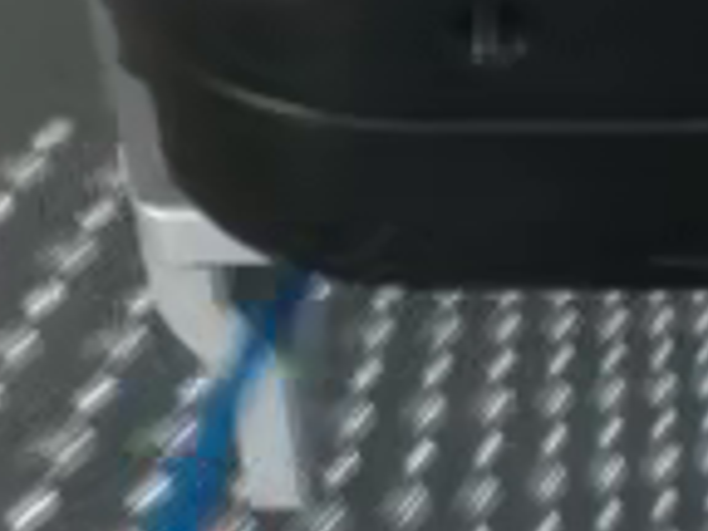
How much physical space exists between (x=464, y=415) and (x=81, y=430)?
0.08 meters

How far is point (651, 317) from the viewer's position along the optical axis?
357 mm

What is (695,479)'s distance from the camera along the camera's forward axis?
0.32 meters

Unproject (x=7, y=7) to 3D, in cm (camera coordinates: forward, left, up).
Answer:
(30.4, 6.7, 5.0)

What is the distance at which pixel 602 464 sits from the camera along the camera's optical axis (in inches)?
11.77

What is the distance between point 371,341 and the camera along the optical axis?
0.29 metres

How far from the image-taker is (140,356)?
0.814 ft

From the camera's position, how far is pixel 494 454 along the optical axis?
281 mm

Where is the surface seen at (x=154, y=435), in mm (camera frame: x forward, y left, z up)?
(236, 31, -27)

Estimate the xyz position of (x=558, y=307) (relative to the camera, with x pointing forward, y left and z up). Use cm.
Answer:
(33.5, -4.6, -0.9)

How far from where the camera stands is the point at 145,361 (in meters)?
0.25

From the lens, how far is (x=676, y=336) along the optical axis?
355 mm

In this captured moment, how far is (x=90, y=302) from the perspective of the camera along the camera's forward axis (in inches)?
9.93

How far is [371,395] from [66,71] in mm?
88
